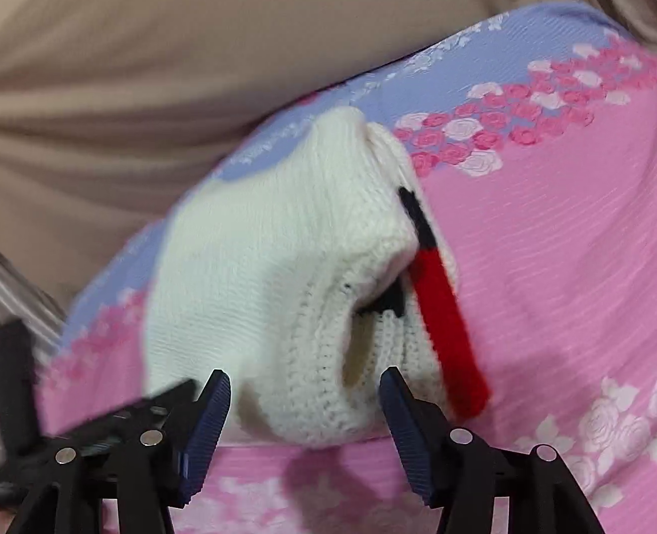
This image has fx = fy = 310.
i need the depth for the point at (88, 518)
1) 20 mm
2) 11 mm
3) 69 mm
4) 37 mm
4
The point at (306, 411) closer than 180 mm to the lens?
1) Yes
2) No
1
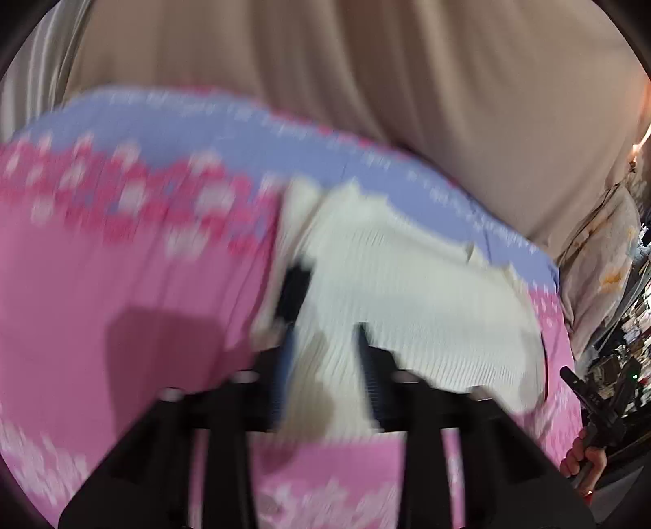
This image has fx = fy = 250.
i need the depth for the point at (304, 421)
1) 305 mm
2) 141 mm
2
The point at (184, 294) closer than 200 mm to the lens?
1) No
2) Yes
2
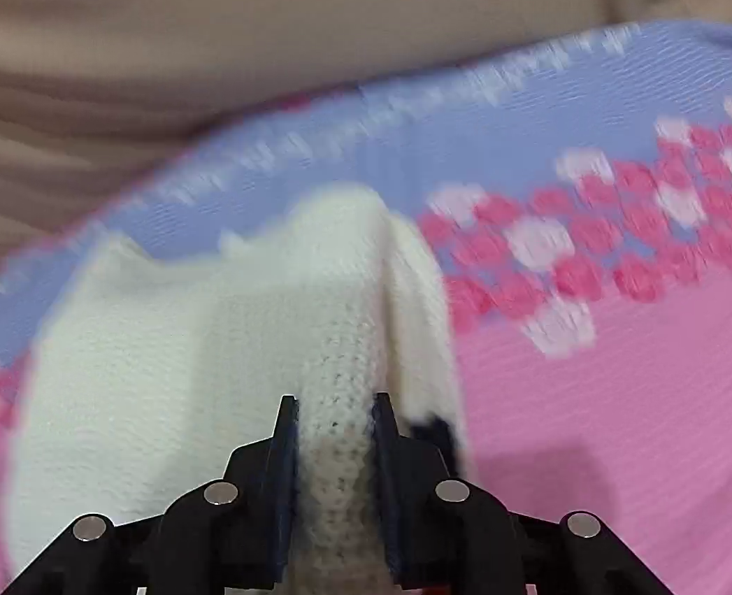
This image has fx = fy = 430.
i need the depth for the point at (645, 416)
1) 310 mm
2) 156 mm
2
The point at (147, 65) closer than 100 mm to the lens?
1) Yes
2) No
2
